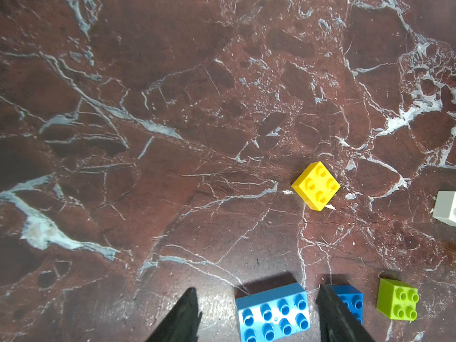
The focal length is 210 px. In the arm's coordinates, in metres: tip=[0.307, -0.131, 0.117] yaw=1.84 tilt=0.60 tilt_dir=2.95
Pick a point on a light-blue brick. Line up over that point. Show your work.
Light-blue brick: at (272, 314)
Spot straight below the gripper: (225, 242)
Offset right in the image ≈ 0.037 m
Offset up in the image ≈ -0.055 m
Image right, in the arm's axes = (cos(yaw), sin(yaw)) = (cos(1.84), sin(1.84)) = (-0.266, 0.964)
Image up, in the arm's axes = (-sin(yaw), cos(yaw)) = (-0.964, -0.266)
Move = offset right × image right + offset up × image up = 0.037 × (-0.266, 0.964) + (-0.055) × (-0.964, -0.266) = (0.043, 0.050) m
Goal = tip + move = (0.307, -0.131) + (0.043, 0.050) = (0.350, -0.081) m
Length of the move = √(0.043² + 0.050²) = 0.066 m
Already lined up (within 0.02 m)? 0.066 ≥ 0.02, so no
